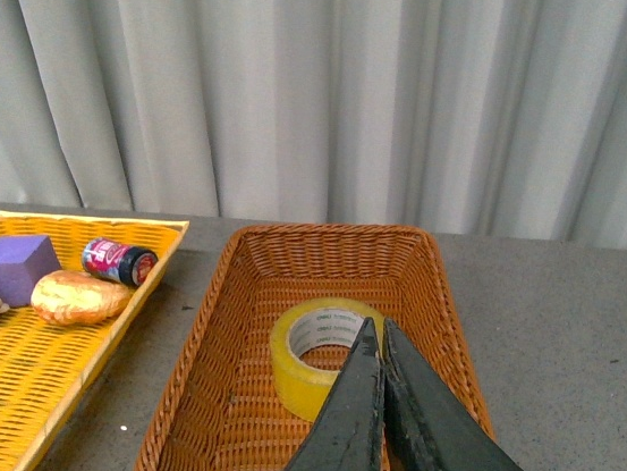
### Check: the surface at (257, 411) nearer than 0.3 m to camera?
No

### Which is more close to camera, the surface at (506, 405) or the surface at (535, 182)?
The surface at (506, 405)

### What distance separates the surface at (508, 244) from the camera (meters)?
0.646 m

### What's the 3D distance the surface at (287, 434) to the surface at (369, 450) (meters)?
0.339 m

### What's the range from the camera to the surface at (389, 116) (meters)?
0.611 m

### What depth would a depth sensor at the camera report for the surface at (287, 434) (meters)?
0.374 m

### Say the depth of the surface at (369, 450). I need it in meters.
0.064 m

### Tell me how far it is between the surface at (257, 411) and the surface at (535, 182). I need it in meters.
0.510 m

